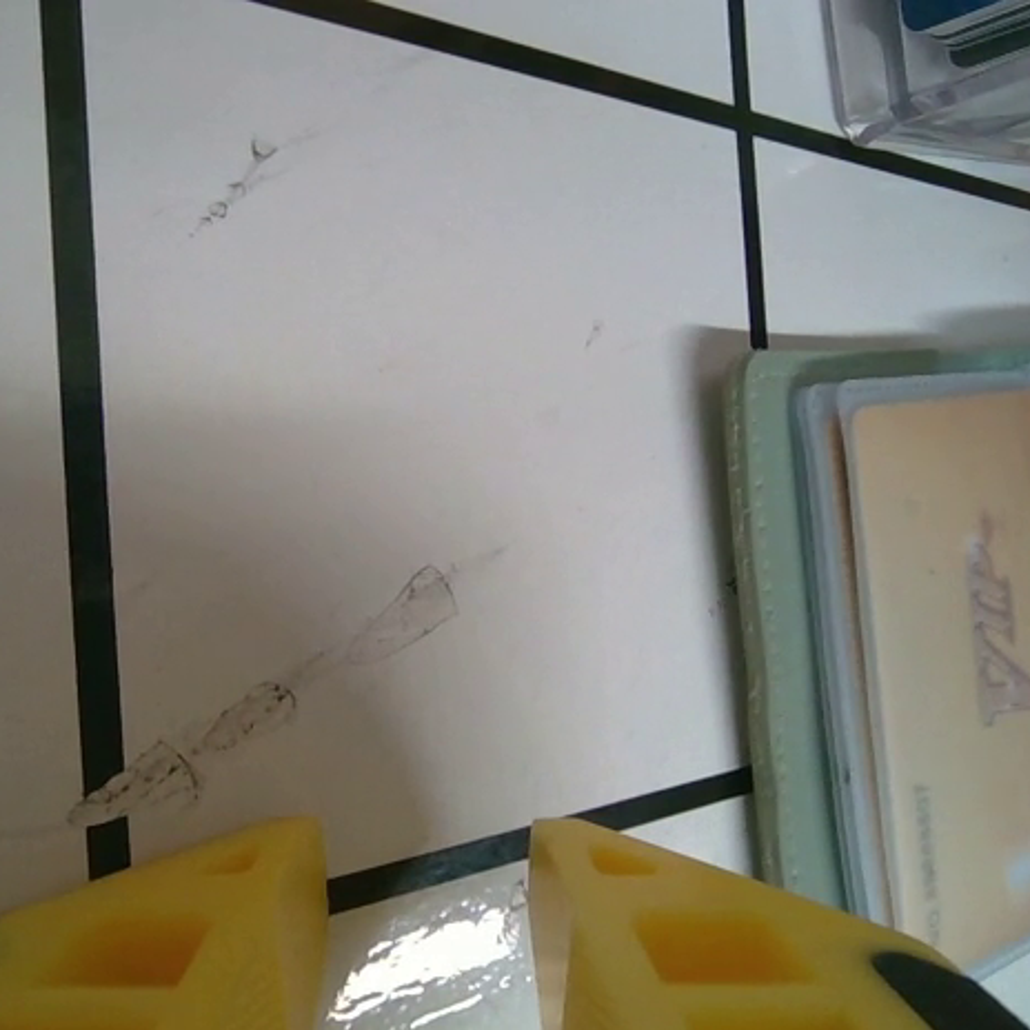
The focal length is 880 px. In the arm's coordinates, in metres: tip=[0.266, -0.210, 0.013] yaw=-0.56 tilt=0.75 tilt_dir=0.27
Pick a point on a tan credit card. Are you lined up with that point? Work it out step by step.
Tan credit card: at (980, 620)
Where the gripper would land if lowered vertically: (392, 842)
Error right in the image ≈ 0.098 m
Error up in the image ≈ 0.024 m
Image right, in the arm's axes = (cos(yaw), sin(yaw)) = (cos(-0.56), sin(-0.56)) = (0.847, -0.531)
Image up, in the arm's axes = (-sin(yaw), cos(yaw)) = (0.531, 0.847)
Move = error right × image right + error up × image up = 0.098 × (0.847, -0.531) + 0.024 × (0.531, 0.847) = (0.096, -0.032) m
Target = tip + move = (0.266, -0.210) + (0.096, -0.032) = (0.362, -0.242) m
Distance to move = √(0.096² + (-0.032)²) = 0.101 m
Lined up (within 0.02 m)? 0.101 ≥ 0.02, so no
